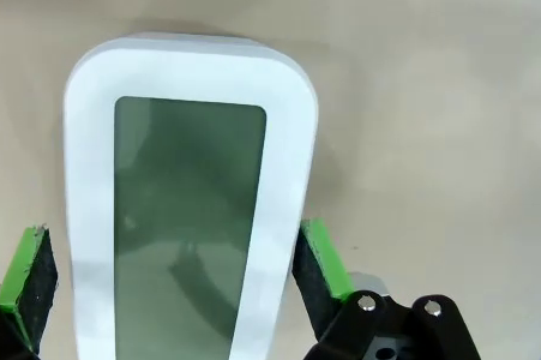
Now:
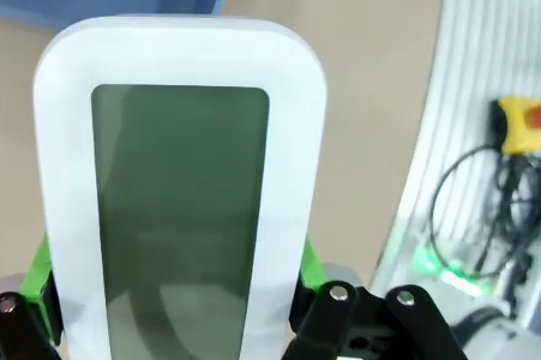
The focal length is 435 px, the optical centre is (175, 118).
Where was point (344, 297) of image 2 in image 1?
on the gripper
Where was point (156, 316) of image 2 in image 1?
moved
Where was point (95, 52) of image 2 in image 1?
moved
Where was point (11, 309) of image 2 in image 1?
on the gripper
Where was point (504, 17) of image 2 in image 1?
out of view
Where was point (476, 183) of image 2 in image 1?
out of view
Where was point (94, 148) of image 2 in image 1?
moved
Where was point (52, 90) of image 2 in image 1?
moved
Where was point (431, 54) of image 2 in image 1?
out of view
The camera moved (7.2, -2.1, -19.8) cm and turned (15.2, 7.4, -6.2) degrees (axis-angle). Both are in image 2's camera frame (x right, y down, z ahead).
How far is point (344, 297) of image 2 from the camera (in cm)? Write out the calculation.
Match in image 1: it moves with the camera, so can't triangulate
Estimated depth ≈ 9.8 cm
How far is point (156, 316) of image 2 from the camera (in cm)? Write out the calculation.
Match in image 1: it moved, so can't triangulate
Estimated depth ≈ 11.3 cm
